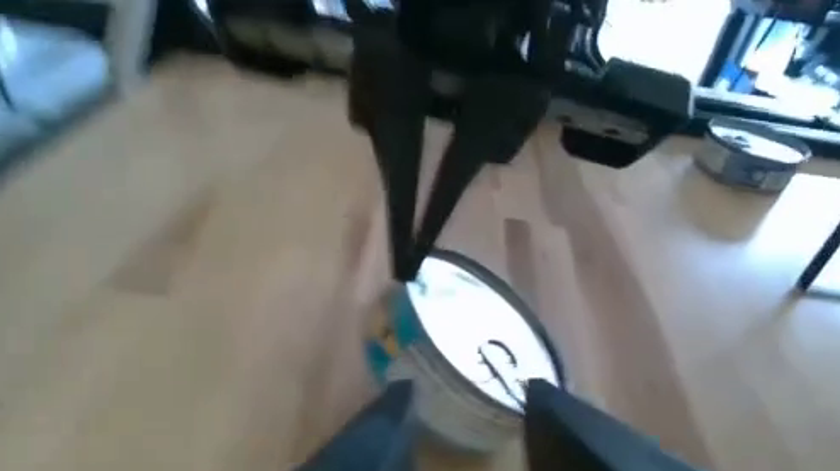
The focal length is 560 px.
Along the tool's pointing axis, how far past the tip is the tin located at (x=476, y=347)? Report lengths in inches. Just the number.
3.5

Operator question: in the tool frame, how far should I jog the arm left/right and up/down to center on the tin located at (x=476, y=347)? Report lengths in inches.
0.3 right / 1.1 down

